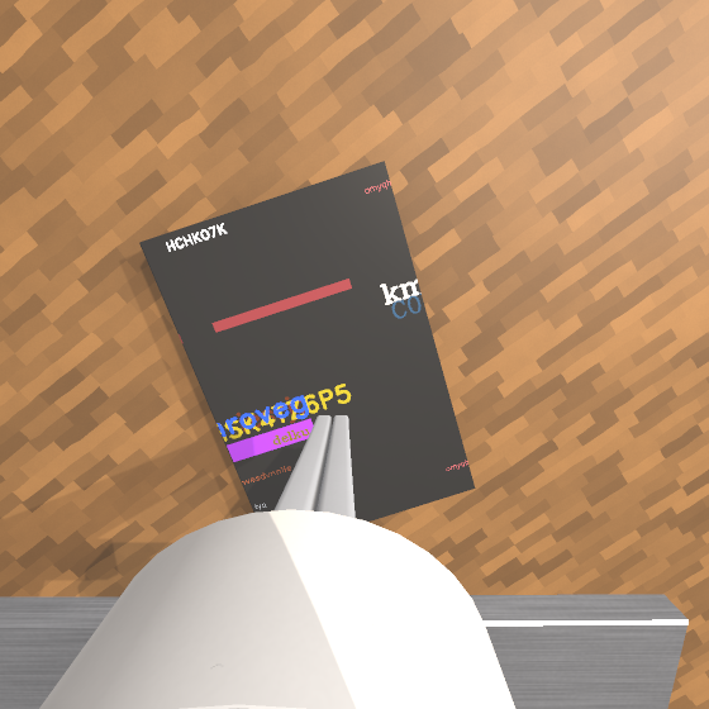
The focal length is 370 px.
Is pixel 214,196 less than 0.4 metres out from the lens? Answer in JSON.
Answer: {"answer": true}
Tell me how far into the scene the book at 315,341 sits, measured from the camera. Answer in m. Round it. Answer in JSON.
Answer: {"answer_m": 0.20}
